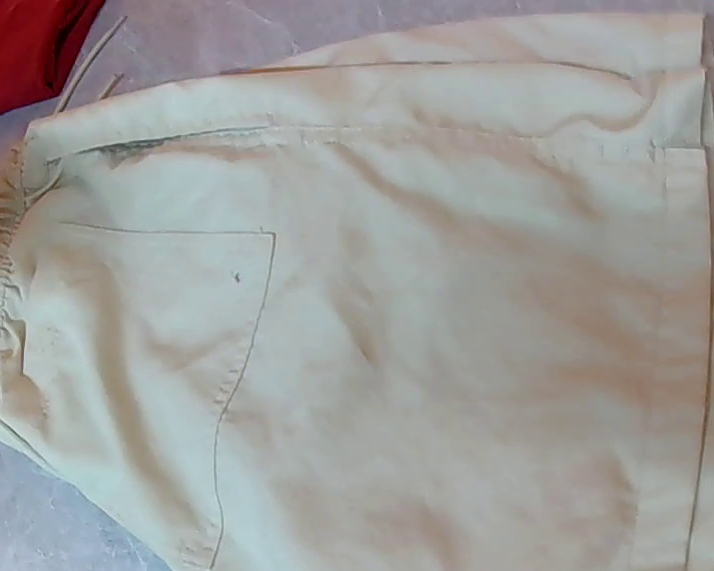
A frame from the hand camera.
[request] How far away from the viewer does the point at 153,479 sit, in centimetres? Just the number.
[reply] 30.9
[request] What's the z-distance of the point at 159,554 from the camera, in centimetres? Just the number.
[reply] 29.1
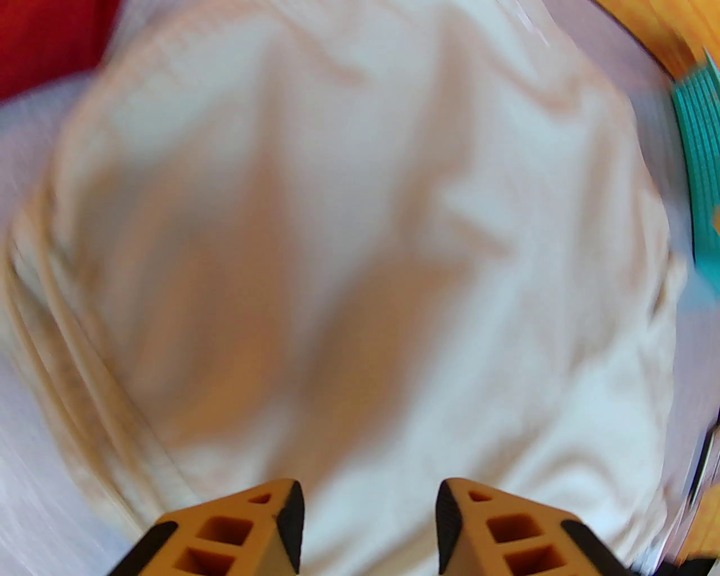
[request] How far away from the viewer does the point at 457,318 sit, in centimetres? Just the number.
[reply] 17.5
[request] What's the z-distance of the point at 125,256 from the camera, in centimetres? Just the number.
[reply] 12.6
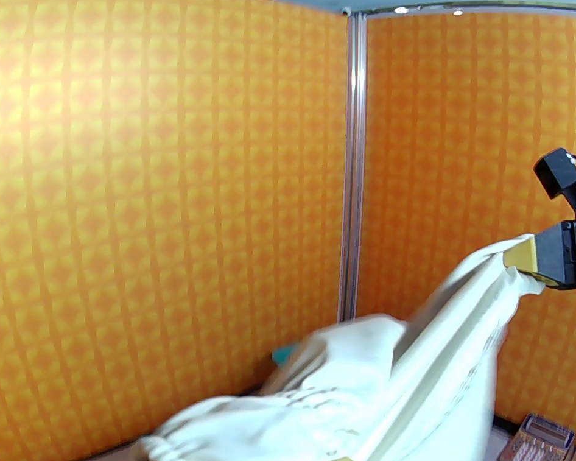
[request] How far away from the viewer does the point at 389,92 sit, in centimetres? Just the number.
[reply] 91.2
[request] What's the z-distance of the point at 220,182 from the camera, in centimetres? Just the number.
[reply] 80.6
